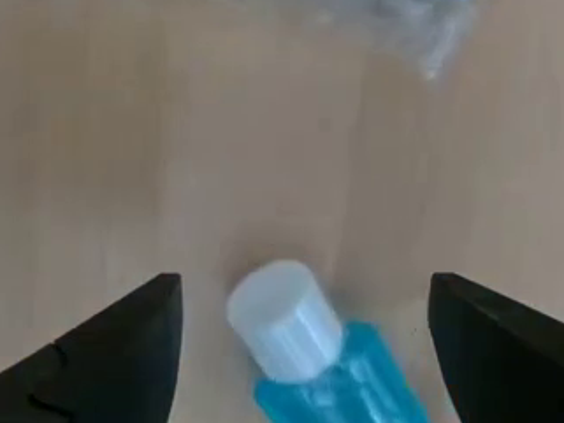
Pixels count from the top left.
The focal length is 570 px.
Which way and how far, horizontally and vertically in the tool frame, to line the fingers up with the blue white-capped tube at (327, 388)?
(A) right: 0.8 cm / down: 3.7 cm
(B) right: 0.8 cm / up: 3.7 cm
A

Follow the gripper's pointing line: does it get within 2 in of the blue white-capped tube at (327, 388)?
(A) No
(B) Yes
B

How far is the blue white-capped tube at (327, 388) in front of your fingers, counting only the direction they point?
1.8 cm

